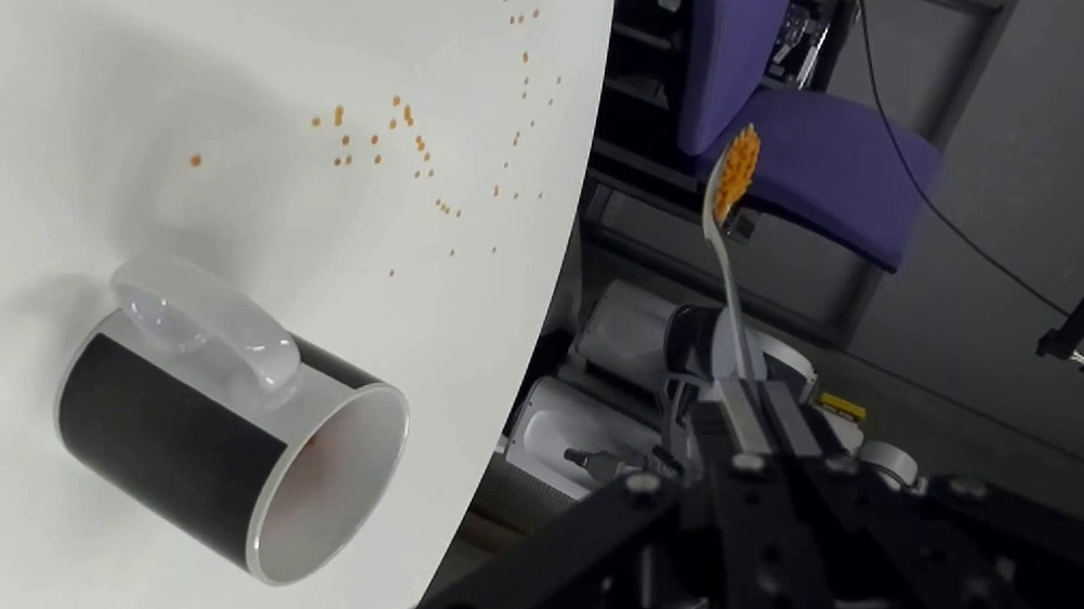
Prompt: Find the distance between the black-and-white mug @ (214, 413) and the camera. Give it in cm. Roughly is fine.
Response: 26cm.

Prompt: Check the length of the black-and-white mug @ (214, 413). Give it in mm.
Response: 130mm.

